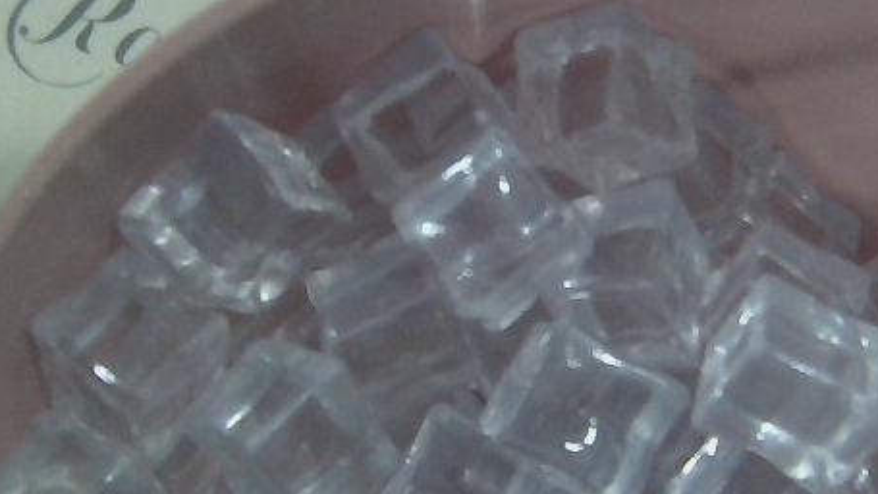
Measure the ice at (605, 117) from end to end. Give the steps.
Physical size ~ 2.8 cm
Endpoints: (601, 5), (609, 186)
Size in pixels = sqrt((609 - 601)**2 + (186 - 5)**2) = 181 px
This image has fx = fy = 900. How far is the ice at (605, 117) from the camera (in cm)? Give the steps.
Distance from the camera = focal length * physical size / size in pixels = 900 * 2.8 / 181 = 13.9 cm
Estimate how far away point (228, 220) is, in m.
0.13
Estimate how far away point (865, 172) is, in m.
0.16
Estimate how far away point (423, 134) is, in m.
0.14
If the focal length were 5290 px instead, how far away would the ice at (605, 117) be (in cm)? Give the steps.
Distance from the camera = focal length * physical size / size in pixels = 5290 * 2.8 / 181 = 81.8 cm
